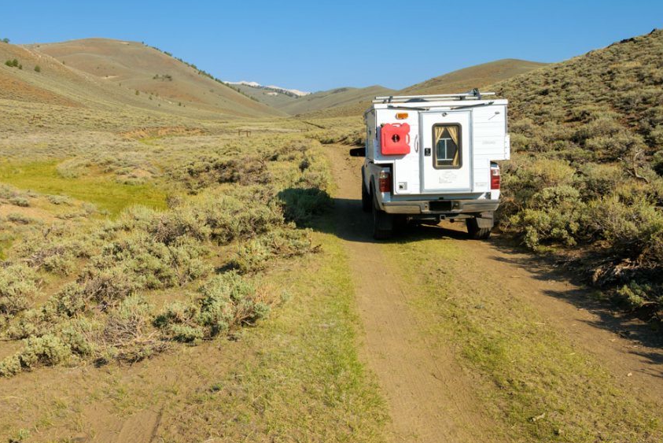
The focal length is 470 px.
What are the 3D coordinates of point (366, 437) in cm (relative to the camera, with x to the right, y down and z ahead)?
(28, 178, 388)

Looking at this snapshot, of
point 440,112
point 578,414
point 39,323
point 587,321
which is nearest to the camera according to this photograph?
point 578,414

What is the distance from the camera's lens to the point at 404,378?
15.7 feet

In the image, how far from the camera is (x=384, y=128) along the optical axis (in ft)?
30.0

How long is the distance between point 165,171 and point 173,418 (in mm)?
24129

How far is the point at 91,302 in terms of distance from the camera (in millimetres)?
7945

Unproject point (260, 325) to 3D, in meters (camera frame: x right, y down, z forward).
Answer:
(-0.92, 1.35, 6.09)

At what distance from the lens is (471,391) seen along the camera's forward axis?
4516mm

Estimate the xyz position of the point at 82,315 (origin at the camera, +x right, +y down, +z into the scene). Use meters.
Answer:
(-3.69, 1.39, 6.90)

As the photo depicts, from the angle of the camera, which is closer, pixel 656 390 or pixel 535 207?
pixel 656 390

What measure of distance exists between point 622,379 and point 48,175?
27.2m

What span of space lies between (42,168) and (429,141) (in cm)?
2506

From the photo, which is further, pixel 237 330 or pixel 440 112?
pixel 440 112

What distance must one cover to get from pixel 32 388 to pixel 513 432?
4.93 m

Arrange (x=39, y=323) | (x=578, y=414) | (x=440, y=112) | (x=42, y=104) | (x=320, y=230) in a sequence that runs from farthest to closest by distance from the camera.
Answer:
(x=42, y=104)
(x=320, y=230)
(x=440, y=112)
(x=39, y=323)
(x=578, y=414)

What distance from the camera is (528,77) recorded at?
132 feet

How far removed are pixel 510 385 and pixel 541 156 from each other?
505 inches

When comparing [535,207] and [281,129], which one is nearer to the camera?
[535,207]

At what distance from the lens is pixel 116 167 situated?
25547 mm

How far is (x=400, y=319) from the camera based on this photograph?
629 centimetres

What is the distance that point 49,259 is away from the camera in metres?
10.1

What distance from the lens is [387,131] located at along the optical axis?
30.0 ft

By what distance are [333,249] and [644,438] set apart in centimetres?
643
